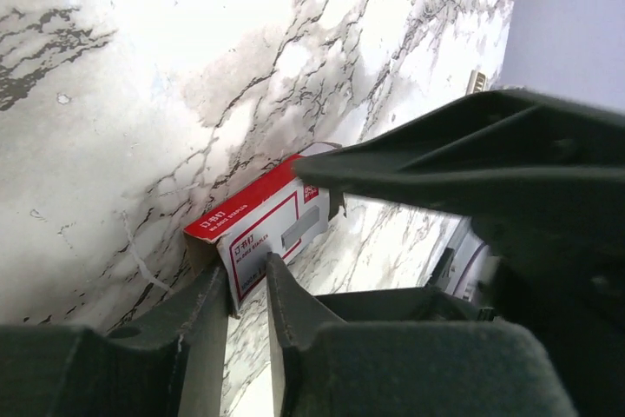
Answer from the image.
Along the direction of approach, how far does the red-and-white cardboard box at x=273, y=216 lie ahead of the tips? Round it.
1 cm

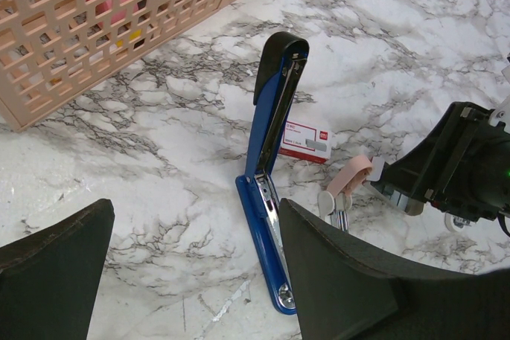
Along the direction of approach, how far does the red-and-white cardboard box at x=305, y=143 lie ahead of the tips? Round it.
17 cm

